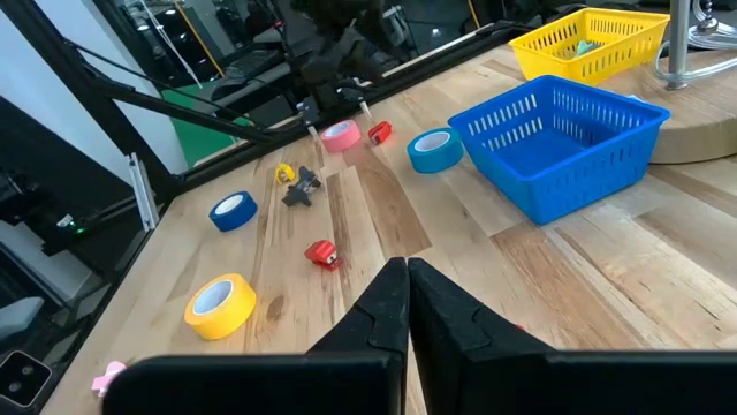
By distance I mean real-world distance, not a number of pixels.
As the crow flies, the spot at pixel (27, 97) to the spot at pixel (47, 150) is 49.1 cm.
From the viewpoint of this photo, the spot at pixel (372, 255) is 35.0 cm away.
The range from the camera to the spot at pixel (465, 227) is 32.9 cm.
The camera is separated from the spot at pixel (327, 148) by 60.5 cm.
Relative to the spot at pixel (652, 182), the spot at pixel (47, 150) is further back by 210.9 cm.
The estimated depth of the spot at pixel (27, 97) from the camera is 253.4 cm.
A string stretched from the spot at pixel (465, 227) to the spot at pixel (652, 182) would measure 14.6 cm.
